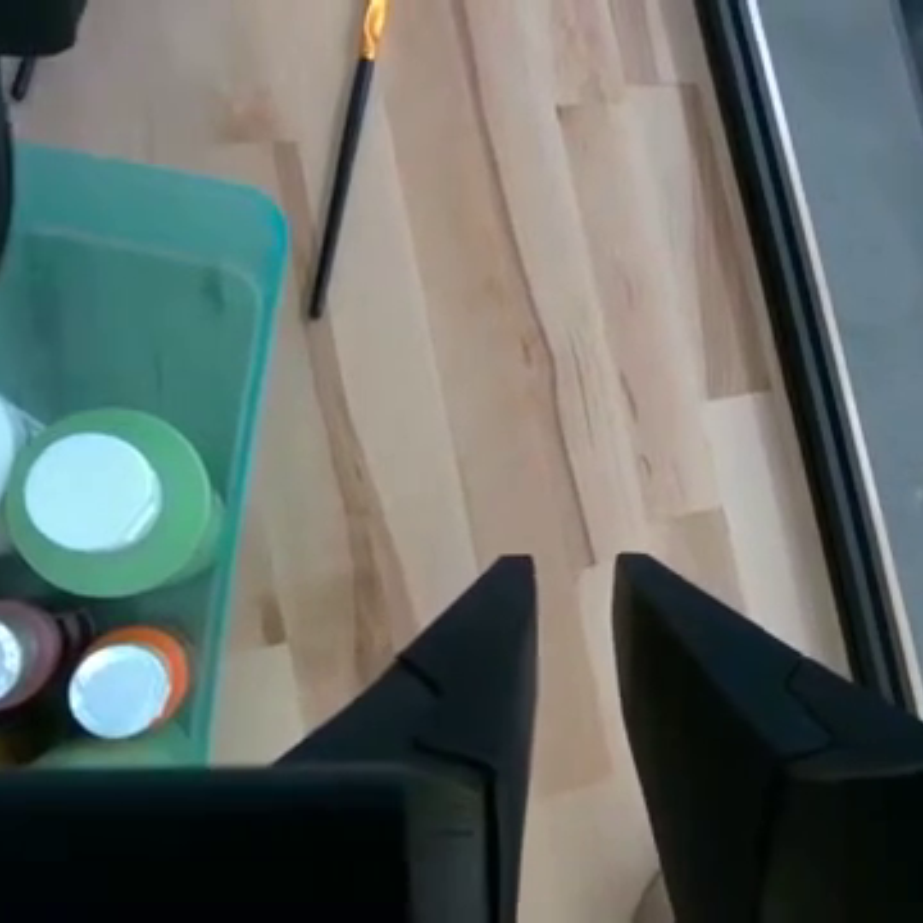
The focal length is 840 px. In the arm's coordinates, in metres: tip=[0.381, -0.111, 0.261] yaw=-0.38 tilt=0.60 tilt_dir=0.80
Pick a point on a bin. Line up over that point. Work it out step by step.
Bin: at (121, 321)
Spot straight below the gripper: (382, 608)
Offset right in the picture ≈ -0.115 m
Offset up in the picture ≈ 0.118 m
Picture right, in the arm's axes = (cos(yaw), sin(yaw)) = (cos(-0.38), sin(-0.38)) = (0.929, -0.371)
Picture up, in the arm's axes = (-sin(yaw), cos(yaw)) = (0.371, 0.929)
Move = offset right * picture right + offset up * picture up = -0.115 * (0.929, -0.371) + 0.118 * (0.371, 0.929) = (-0.063, 0.152) m
Target = tip + move = (0.381, -0.111) + (-0.063, 0.152) = (0.318, 0.041) m
Distance to move = sqrt((-0.063)^2 + 0.152^2) = 0.165 m
Lined up already (within 0.02 m)? 0.165 >= 0.02, so no
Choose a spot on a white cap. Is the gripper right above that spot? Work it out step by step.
White cap: at (93, 496)
Spot straight below the gripper: (382, 608)
Offset right in the picture ≈ -0.086 m
Offset up in the picture ≈ 0.025 m
Picture right, in the arm's axes = (cos(yaw), sin(yaw)) = (cos(-0.38), sin(-0.38)) = (0.929, -0.371)
Picture up, in the arm's axes = (-sin(yaw), cos(yaw)) = (0.371, 0.929)
Move = offset right * picture right + offset up * picture up = -0.086 * (0.929, -0.371) + 0.025 * (0.371, 0.929) = (-0.071, 0.055) m
Target = tip + move = (0.381, -0.111) + (-0.071, 0.055) = (0.310, -0.056) m
Distance to move = sqrt((-0.071)^2 + 0.055^2) = 0.090 m
Lined up (within 0.02 m)? 0.090 >= 0.02, so no
